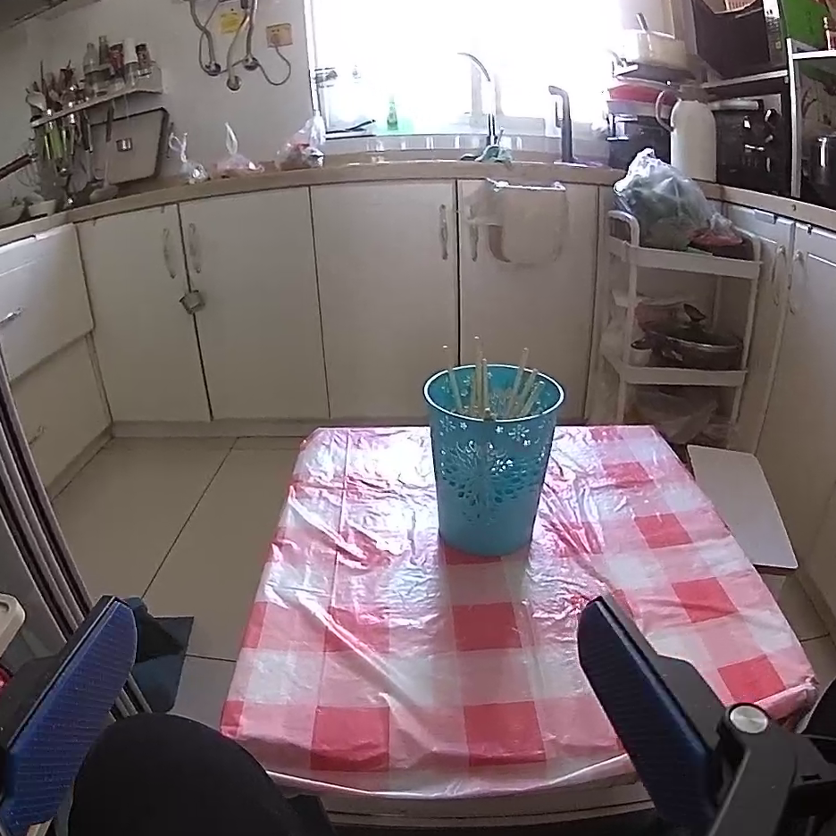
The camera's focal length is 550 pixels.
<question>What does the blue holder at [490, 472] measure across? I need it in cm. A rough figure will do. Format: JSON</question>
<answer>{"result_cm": 11}</answer>
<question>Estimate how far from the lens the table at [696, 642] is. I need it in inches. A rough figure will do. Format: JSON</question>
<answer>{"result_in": 15}</answer>
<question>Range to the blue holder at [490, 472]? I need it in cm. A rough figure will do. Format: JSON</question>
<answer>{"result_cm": 47}</answer>
